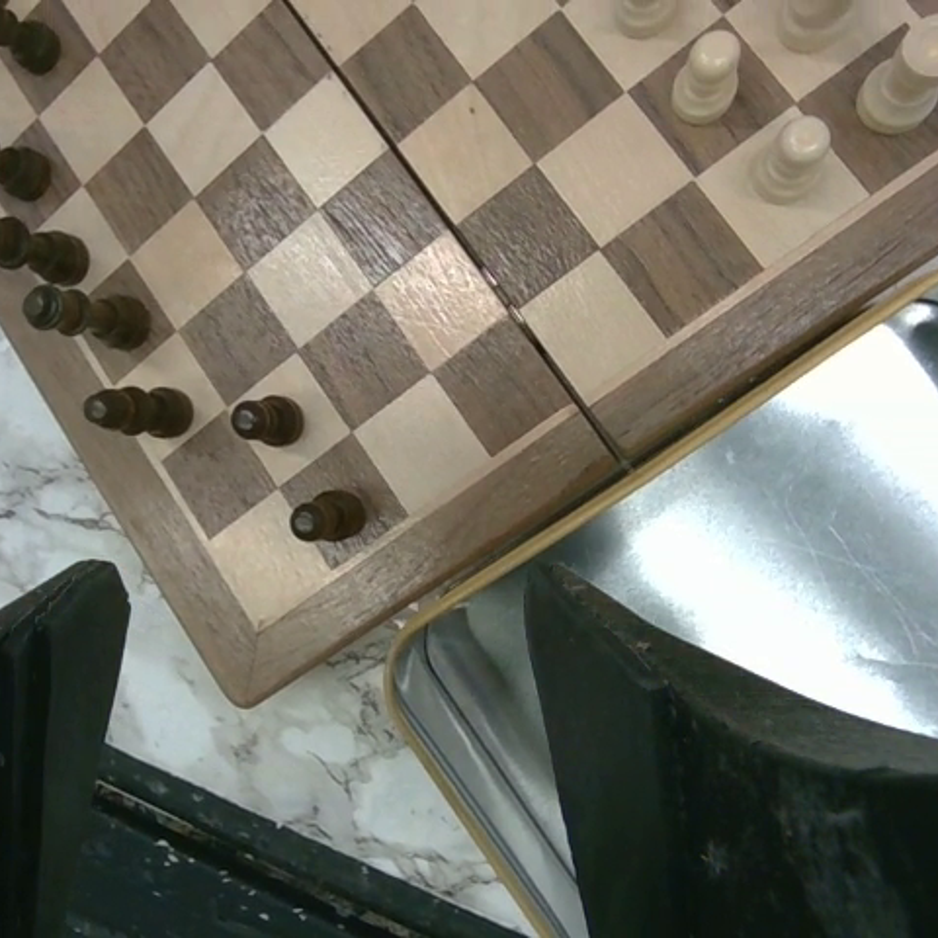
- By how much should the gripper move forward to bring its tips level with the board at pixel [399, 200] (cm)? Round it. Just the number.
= 14
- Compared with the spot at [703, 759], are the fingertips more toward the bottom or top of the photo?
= top
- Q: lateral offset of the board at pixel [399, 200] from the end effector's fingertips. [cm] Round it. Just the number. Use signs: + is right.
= +2
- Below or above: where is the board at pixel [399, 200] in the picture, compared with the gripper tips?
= above
